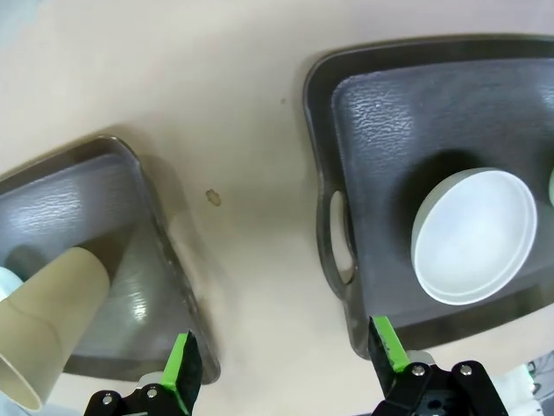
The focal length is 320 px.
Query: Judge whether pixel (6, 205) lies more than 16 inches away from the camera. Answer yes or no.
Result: No
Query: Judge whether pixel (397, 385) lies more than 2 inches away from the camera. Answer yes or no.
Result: Yes
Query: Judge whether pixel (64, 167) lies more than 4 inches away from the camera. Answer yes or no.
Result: Yes
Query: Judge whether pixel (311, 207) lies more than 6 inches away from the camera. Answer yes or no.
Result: Yes
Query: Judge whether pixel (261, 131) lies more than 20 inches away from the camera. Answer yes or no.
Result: No
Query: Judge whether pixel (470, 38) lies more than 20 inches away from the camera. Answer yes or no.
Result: No
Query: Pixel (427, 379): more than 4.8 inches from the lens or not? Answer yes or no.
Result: No
